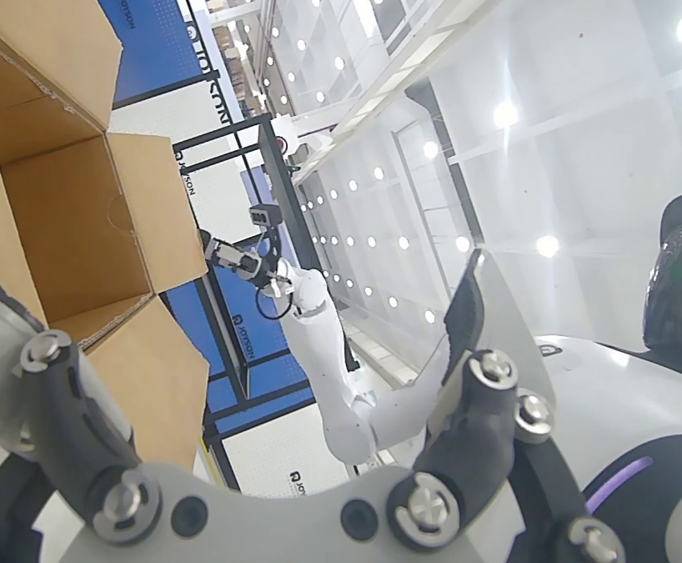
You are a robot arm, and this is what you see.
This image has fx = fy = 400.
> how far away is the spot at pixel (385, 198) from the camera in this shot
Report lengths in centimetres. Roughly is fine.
Depth: 695cm.
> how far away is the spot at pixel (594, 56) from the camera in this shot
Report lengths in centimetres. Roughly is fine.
Depth: 417cm.
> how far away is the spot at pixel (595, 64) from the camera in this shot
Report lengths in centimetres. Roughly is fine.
Depth: 420cm.
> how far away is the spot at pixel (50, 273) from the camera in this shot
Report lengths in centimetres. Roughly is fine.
Depth: 47cm.
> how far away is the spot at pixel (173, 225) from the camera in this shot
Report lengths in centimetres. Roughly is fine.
Depth: 56cm.
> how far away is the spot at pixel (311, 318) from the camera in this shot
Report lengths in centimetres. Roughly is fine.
Depth: 81cm.
